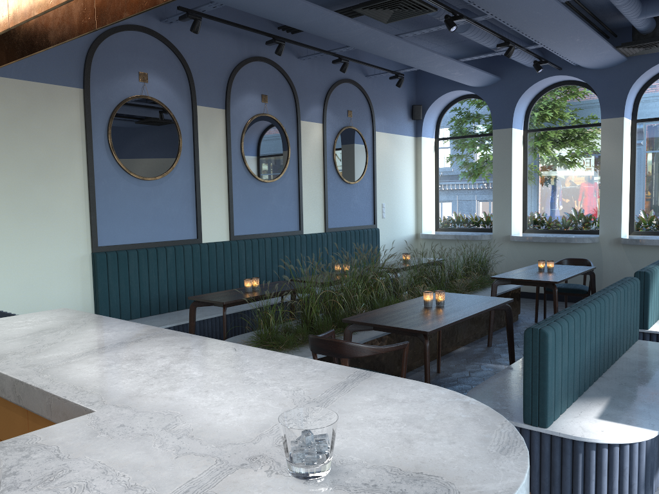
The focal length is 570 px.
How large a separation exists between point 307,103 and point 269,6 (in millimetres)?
2540

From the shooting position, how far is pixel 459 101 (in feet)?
32.8

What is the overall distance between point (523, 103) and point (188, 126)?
5493 mm

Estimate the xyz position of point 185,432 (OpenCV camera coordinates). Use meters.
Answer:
(-0.31, 0.40, 1.24)

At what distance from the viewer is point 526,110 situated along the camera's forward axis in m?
9.27

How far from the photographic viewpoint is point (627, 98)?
7.93 metres

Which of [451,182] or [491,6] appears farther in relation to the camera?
[451,182]

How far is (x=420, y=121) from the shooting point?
996 centimetres

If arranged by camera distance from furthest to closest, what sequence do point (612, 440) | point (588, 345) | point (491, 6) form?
1. point (491, 6)
2. point (588, 345)
3. point (612, 440)

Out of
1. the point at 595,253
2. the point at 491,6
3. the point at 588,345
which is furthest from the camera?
the point at 595,253

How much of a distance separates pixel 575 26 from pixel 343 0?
8.42 feet

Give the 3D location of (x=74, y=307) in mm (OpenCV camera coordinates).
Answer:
(-2374, 560, 5310)

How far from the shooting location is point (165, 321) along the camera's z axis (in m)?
5.60

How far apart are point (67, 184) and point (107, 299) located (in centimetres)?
114

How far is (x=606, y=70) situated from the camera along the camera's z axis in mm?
8057

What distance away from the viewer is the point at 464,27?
6.65 metres

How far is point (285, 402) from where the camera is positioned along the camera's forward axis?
1.42 metres

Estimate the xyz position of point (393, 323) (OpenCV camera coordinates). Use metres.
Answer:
(0.43, 0.52, 3.88)

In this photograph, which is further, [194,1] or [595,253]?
[595,253]

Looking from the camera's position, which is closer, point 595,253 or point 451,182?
point 595,253

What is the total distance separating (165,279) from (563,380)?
4.22 metres

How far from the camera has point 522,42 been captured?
7.87 m

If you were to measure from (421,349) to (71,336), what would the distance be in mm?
3790
